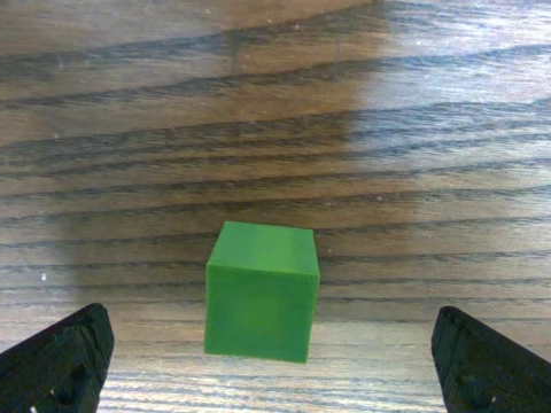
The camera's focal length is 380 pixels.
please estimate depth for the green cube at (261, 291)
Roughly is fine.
9 centimeters
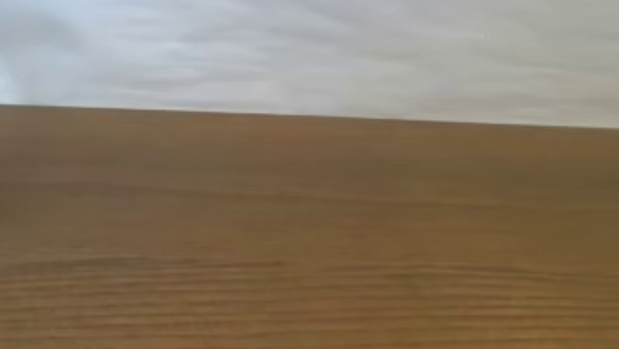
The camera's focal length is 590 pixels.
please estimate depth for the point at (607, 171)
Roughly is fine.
60 centimeters
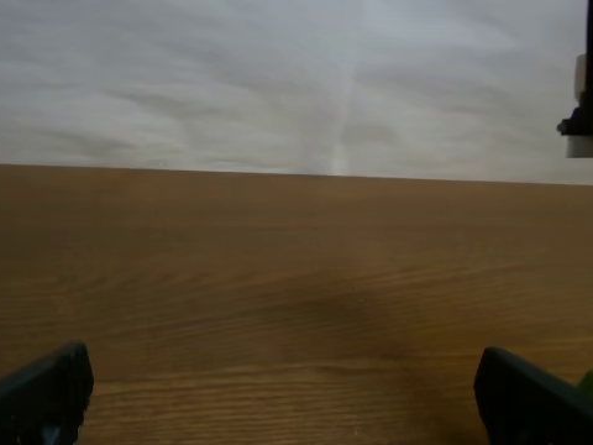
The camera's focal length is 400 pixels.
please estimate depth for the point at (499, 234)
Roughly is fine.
58 centimeters
